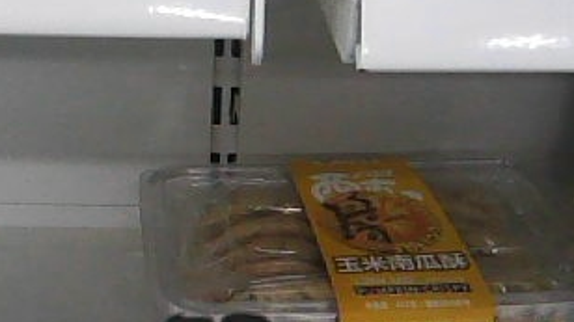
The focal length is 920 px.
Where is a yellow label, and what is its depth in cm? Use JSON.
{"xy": [412, 293], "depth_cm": 42.2}
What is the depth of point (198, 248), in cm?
47.0
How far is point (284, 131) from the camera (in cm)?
61.7
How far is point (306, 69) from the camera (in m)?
0.60
